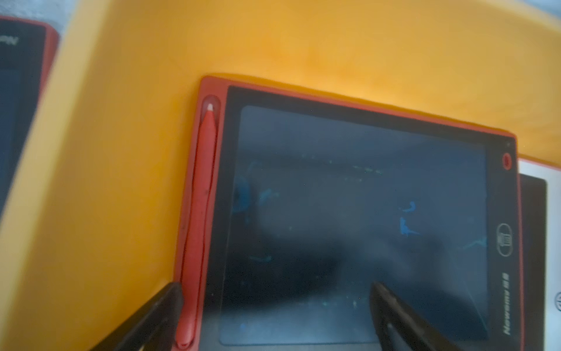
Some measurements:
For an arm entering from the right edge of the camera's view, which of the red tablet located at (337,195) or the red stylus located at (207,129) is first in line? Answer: the red tablet
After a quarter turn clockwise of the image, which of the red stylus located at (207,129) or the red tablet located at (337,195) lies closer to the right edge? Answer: the red stylus
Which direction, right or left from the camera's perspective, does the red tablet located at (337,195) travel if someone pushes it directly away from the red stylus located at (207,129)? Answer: right
